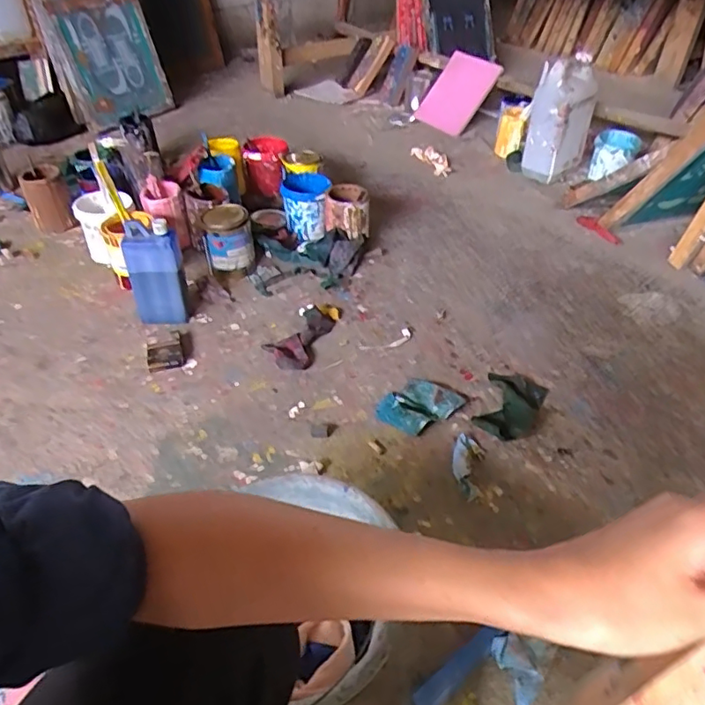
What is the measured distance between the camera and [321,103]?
88.43 inches

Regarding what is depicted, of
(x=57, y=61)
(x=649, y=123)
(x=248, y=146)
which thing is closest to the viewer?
(x=248, y=146)

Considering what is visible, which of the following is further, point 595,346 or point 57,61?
point 57,61

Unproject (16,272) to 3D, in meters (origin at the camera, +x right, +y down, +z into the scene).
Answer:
(-0.768, -0.182, 1.274)

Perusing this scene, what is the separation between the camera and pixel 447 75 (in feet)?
7.056

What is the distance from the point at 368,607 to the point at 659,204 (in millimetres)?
1406

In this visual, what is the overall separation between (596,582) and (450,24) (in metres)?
2.629

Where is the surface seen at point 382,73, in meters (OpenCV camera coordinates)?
(0.126, -1.156, 2.313)

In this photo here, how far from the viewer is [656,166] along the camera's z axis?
1265mm

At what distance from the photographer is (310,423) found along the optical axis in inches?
36.86

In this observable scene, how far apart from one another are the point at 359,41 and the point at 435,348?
1.960 meters

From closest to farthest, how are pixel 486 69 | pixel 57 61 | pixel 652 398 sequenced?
pixel 652 398 → pixel 57 61 → pixel 486 69

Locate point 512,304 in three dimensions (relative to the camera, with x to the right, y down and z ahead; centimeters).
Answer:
(34.4, -10.3, 120.0)

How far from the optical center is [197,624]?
0.291 metres

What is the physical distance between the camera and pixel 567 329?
1140mm

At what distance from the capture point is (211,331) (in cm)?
113.9

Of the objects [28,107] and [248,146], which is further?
[28,107]

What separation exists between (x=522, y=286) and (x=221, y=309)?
66.7cm

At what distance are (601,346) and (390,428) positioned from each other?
48.1 cm

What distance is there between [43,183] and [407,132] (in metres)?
1.206

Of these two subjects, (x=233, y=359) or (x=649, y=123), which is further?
(x=649, y=123)

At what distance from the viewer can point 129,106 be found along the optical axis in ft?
6.902

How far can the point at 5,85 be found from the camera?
74.60 inches
